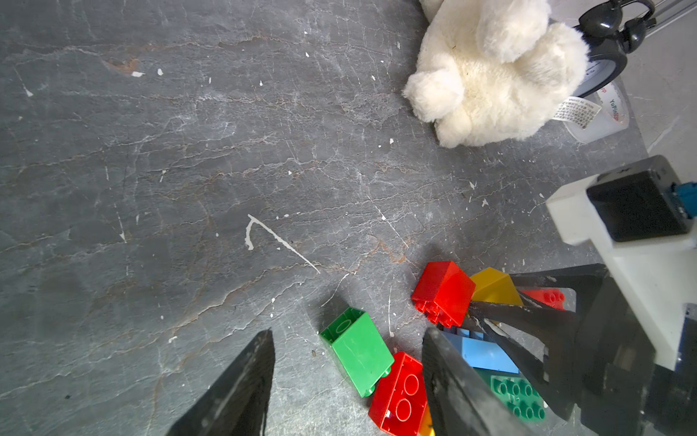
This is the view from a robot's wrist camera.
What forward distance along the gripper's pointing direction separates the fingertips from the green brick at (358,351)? around 4 centimeters
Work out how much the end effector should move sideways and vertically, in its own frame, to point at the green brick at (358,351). right 1 centimeter and down 7 centimeters
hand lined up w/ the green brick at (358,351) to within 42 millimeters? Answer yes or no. no
